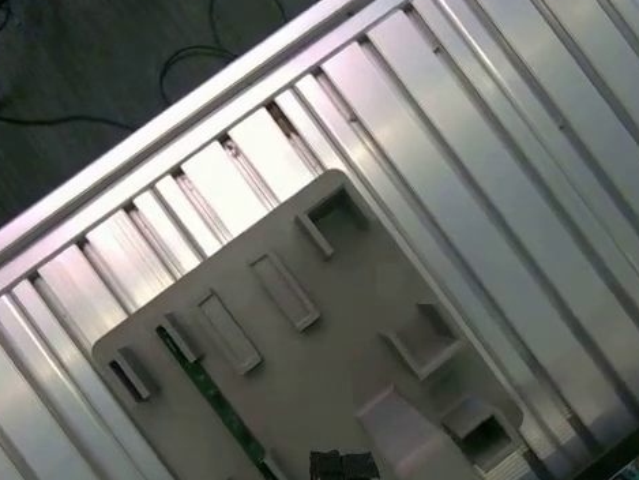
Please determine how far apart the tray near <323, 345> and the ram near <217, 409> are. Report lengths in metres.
Close to 0.080m.
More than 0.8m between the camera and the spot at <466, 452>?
no
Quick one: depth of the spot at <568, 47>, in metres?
I'd say 0.395m.
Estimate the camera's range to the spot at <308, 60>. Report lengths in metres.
Close to 0.381m.
